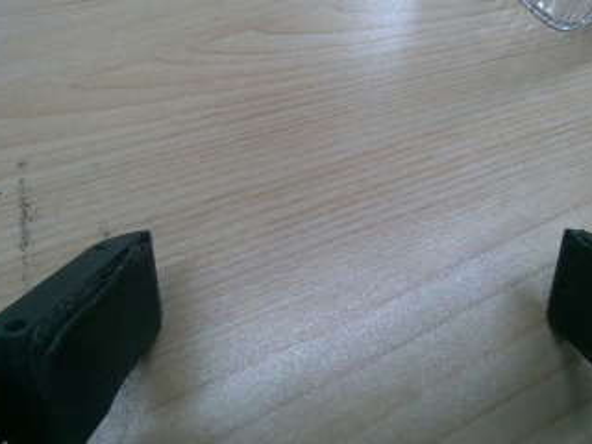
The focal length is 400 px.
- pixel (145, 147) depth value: 4.9 inches
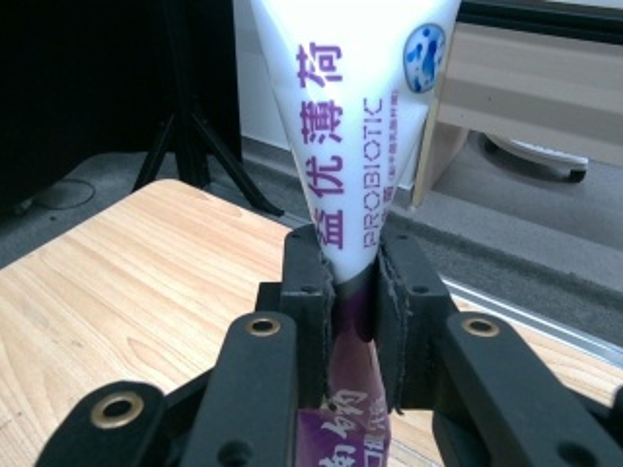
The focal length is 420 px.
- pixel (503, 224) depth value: 54.1 inches
